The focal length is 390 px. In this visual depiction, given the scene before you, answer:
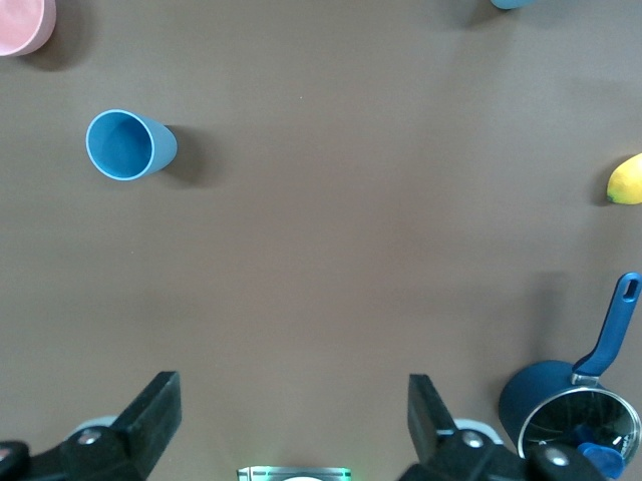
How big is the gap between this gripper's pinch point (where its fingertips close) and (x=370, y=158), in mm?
425

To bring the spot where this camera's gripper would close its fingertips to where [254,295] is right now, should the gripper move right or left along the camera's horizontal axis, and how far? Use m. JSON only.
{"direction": "left", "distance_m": 0.095}

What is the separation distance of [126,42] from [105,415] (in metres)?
0.585

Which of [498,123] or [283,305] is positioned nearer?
[498,123]

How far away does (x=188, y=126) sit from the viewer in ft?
1.757

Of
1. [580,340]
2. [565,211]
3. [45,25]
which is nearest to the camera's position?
[45,25]

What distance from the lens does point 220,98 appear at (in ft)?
1.726

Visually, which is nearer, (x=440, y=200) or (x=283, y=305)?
(x=440, y=200)

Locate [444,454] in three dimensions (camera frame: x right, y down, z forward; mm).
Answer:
(31, 55, 99)

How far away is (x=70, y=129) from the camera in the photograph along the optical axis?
53.8cm

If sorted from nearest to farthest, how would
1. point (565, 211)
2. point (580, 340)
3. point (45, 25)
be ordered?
point (45, 25) < point (565, 211) < point (580, 340)

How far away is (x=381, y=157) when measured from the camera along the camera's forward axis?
0.542 m

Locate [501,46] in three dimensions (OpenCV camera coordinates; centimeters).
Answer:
(23.4, -25.8, 50.6)

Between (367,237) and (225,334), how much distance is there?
0.884 feet

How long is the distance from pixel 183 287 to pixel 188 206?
0.125m

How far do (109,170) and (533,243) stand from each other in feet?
1.902

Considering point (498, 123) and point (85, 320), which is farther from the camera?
point (85, 320)

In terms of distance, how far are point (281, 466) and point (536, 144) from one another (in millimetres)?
657

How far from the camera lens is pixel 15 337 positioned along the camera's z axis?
616 millimetres

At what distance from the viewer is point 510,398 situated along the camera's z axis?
60.3 centimetres

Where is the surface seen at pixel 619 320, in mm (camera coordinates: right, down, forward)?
(376, 99, 488)

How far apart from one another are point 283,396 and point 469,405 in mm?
308

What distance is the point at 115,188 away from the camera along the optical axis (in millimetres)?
557

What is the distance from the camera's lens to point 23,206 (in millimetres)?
565

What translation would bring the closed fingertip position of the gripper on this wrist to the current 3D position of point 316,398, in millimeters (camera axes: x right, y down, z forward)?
(-1, 197, 473)

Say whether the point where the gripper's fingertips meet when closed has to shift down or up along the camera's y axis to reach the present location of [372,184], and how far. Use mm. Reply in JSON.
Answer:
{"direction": "up", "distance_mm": 141}

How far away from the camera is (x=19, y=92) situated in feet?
1.730
